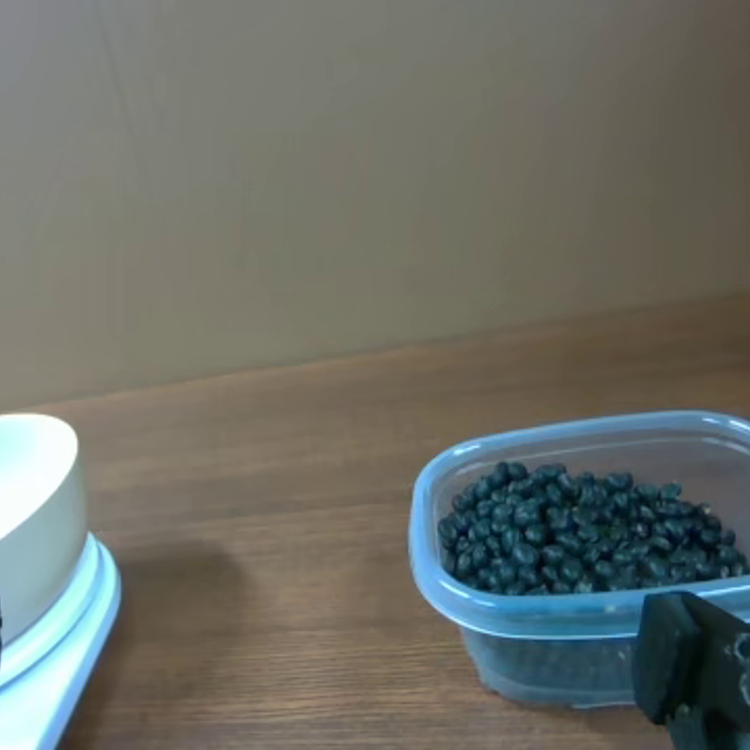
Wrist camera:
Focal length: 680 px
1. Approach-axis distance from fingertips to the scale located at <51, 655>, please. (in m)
approximately 0.166 meters
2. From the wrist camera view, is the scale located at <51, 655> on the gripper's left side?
yes
